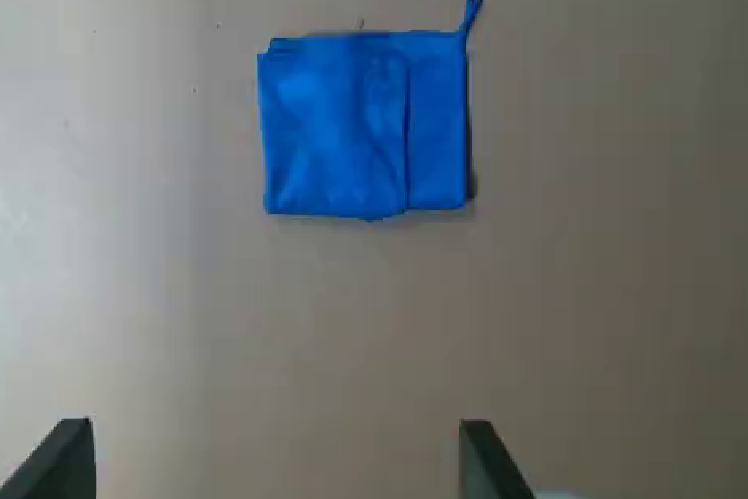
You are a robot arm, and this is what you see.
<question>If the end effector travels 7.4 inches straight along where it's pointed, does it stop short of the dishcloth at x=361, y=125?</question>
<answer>yes</answer>
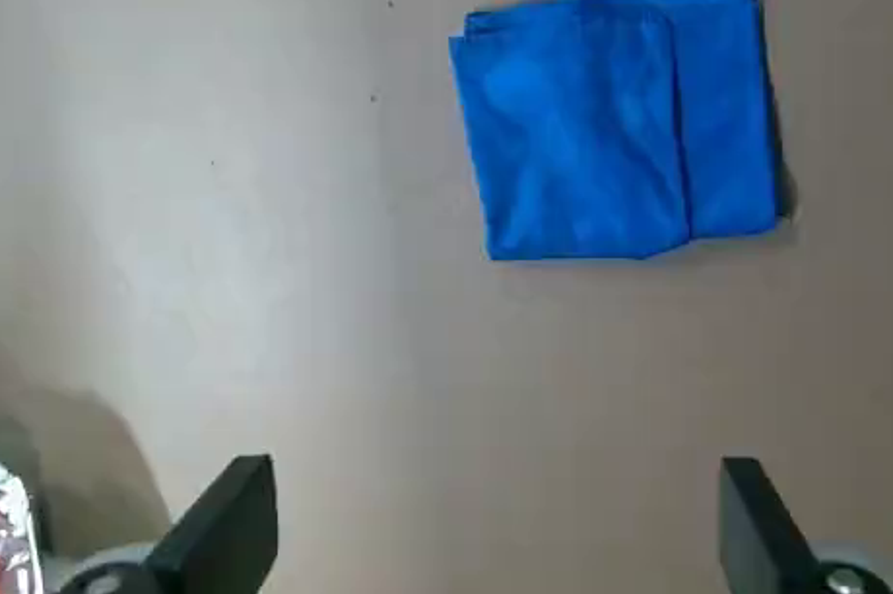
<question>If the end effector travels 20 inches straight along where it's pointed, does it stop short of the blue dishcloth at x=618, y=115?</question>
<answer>no</answer>
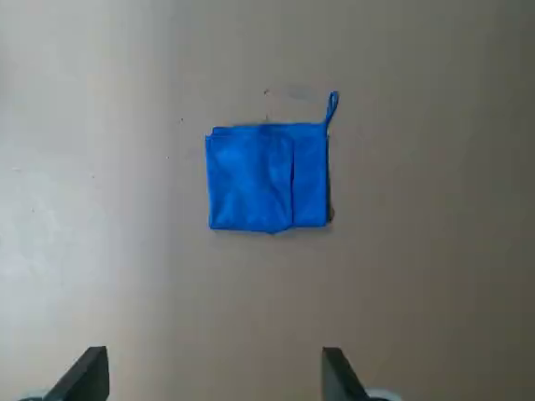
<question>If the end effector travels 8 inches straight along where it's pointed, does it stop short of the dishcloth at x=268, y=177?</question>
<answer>yes</answer>
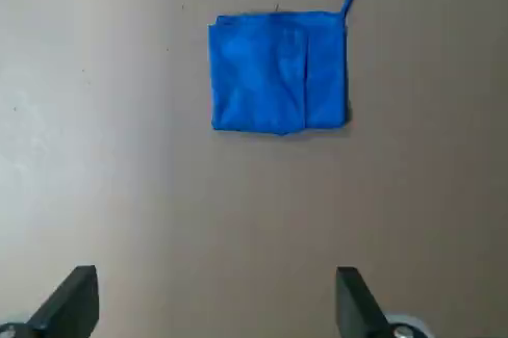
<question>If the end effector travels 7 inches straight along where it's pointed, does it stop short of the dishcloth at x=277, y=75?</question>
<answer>yes</answer>
